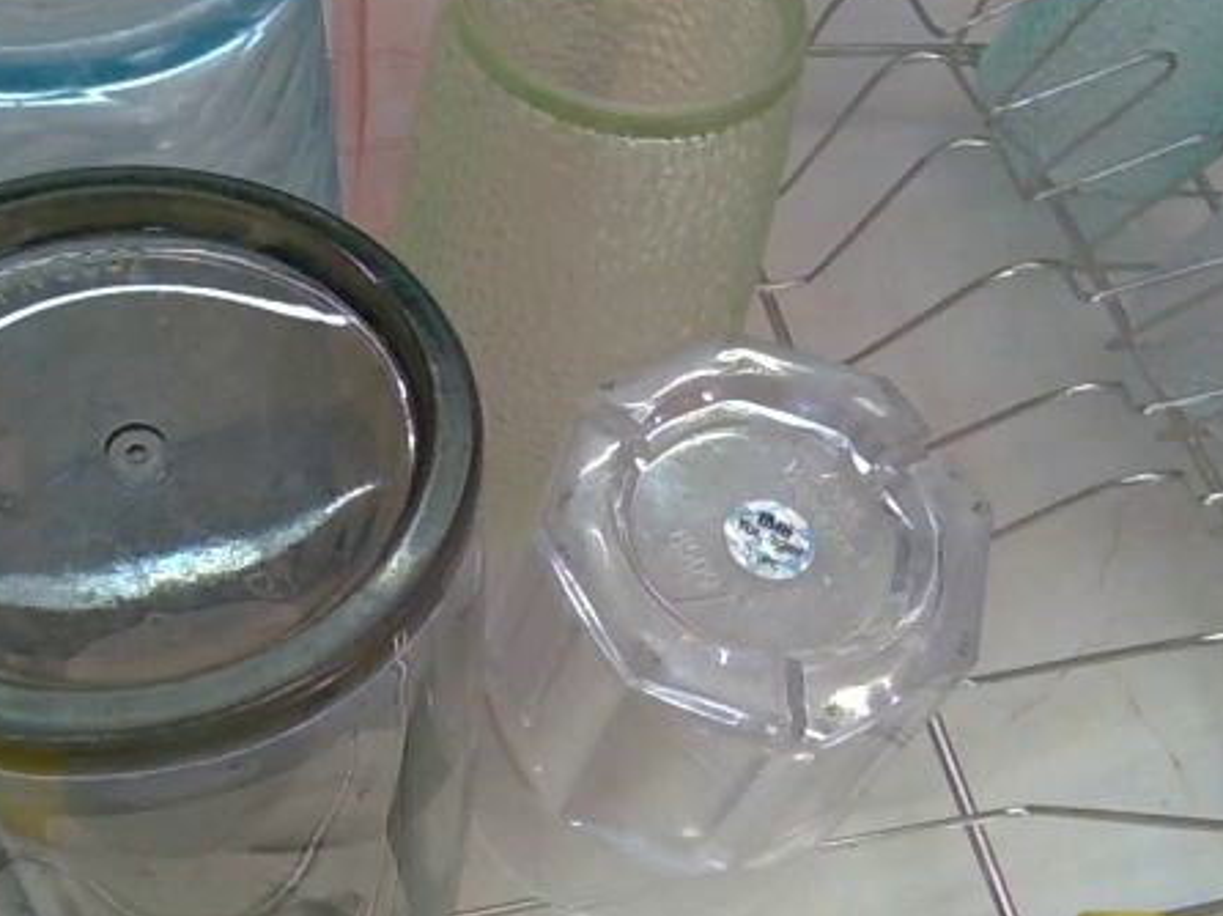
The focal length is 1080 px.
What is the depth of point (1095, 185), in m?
0.36
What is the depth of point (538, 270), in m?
0.17
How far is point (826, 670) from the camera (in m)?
0.15
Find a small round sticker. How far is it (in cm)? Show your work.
Location: (766, 530)
Endpoints: (728, 540), (813, 540)
Span in pixels = 813 - 728 = 85 px
Real span: about 1.3 cm
Depth = focal length * real span / span in pixels = 1080 * 1.3 / 85 = 16.5 cm
